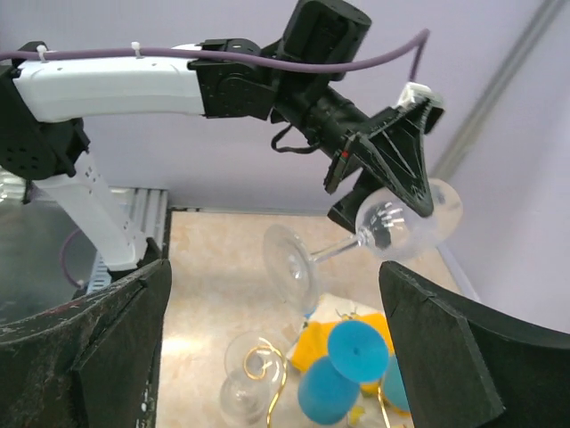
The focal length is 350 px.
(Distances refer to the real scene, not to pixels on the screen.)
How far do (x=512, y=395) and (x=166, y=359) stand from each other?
2.100 ft

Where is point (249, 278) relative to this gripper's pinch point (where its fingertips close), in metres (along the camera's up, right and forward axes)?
(-0.115, -0.073, 0.617)

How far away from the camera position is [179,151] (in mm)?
811

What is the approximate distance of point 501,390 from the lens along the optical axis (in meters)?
0.069

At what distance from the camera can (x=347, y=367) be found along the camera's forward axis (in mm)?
392

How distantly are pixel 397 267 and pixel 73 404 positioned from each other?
10.9cm

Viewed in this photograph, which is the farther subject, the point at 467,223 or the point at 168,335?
the point at 467,223

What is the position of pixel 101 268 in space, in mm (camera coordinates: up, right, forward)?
(-105, -371, 702)

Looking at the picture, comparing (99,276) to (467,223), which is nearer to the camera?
(99,276)

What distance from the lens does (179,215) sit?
84.6 cm

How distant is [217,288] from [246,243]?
140mm

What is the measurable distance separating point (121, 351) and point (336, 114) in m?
0.295

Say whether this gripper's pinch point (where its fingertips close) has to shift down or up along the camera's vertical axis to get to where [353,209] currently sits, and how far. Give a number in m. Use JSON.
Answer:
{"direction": "up", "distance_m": 0.027}

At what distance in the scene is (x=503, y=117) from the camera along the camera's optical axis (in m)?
0.791

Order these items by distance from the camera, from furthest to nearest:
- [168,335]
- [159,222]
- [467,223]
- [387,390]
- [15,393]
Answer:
[467,223]
[159,222]
[168,335]
[387,390]
[15,393]

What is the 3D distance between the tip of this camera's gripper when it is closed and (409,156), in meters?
0.204

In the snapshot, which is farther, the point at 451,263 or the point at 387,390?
the point at 451,263

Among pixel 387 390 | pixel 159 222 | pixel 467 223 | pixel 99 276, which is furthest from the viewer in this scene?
pixel 467 223

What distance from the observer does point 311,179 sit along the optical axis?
93.5 cm

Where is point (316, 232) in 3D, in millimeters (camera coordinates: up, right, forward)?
(-39, 82, 905)

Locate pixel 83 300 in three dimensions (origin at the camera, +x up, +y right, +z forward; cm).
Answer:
(-2.4, -5.8, 9.9)

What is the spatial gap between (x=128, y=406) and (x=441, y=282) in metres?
0.897

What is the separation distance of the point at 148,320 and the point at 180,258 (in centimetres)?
66.9

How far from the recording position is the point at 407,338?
0.389ft

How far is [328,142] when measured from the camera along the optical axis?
1.149ft

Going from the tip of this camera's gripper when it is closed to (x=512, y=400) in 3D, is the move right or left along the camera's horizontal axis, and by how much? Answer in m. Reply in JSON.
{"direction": "right", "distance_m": 0.047}

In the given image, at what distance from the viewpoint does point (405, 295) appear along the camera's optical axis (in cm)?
12.0
